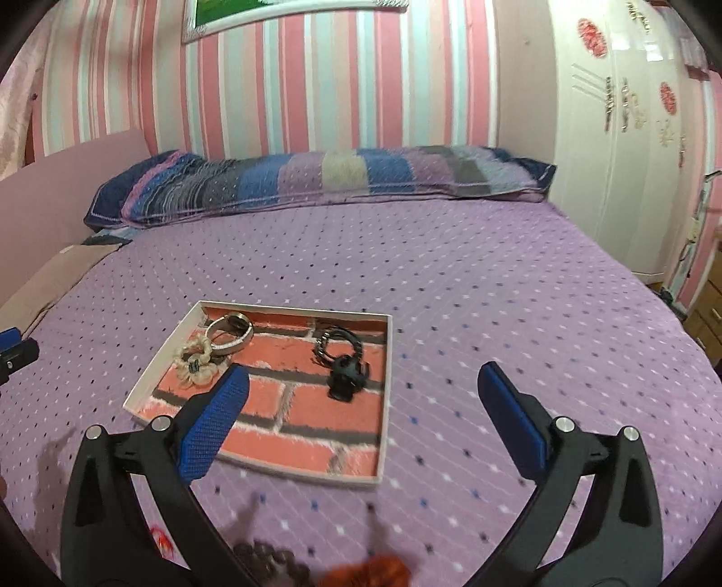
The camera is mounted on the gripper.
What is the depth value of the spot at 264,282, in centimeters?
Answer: 53.5
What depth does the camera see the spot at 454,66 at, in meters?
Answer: 1.144
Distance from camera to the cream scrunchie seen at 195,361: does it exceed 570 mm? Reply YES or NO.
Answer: NO
